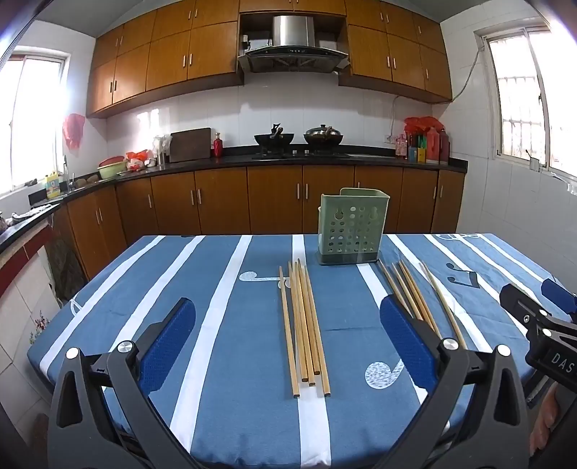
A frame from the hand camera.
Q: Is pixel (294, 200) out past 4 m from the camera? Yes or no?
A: No
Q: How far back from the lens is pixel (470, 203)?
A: Roughly 152.4 cm
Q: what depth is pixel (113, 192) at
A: Roughly 139.5 cm
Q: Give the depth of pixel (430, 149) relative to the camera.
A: Roughly 166.0 cm
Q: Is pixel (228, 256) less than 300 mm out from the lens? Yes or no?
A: No
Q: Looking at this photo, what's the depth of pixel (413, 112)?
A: Roughly 184.0 cm
